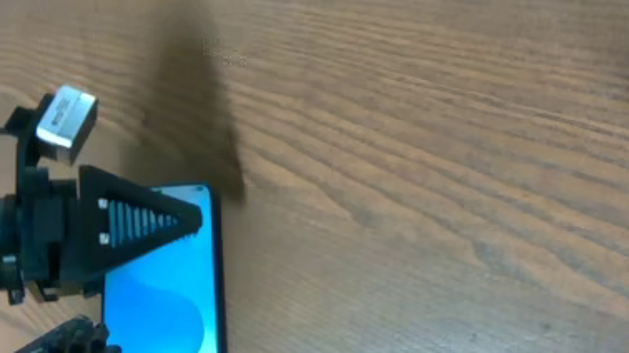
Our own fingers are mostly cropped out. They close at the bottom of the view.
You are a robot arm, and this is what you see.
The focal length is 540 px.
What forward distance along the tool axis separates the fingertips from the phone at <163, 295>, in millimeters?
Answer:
Estimated 209 mm.
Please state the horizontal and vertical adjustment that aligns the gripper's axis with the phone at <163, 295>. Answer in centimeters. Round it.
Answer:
Go 13 cm left and 16 cm down.
